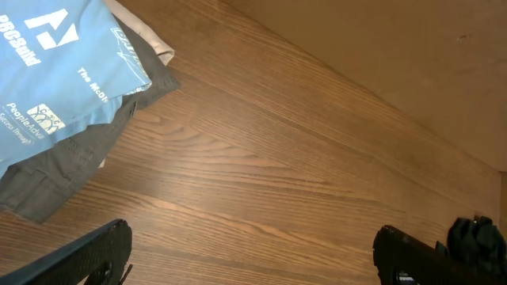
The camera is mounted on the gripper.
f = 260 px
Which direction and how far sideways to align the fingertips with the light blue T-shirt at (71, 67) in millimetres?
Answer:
Left 206 mm.
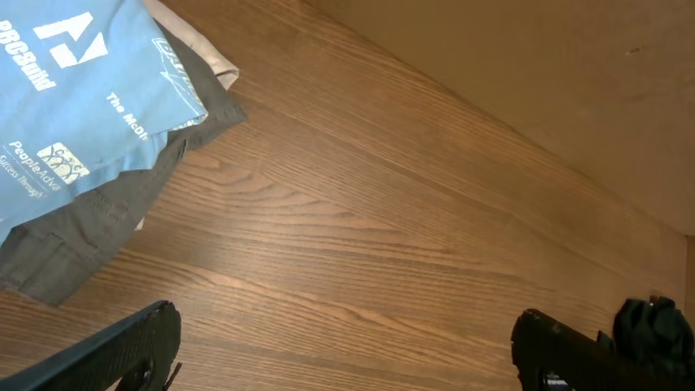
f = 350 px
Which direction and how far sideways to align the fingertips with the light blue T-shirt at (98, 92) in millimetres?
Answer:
Left 206 mm.
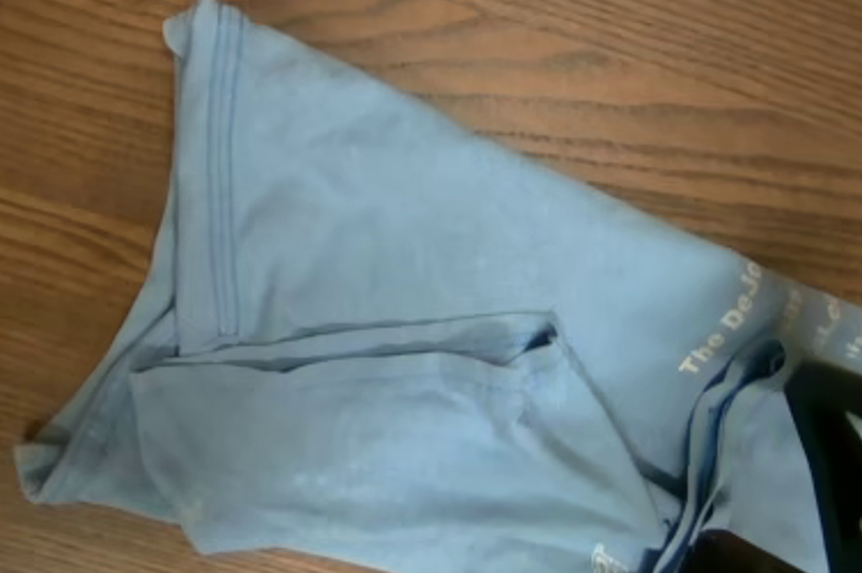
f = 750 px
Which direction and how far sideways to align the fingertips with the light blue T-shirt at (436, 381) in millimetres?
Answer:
Right 43 mm.
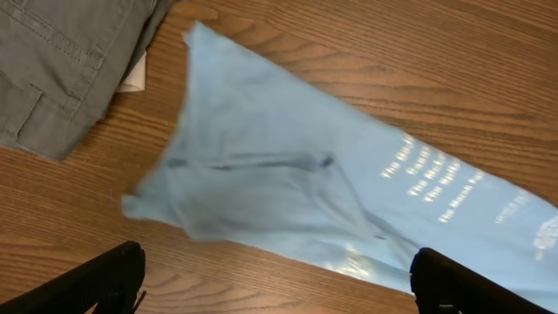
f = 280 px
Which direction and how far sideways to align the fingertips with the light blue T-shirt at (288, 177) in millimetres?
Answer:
Right 9 mm.
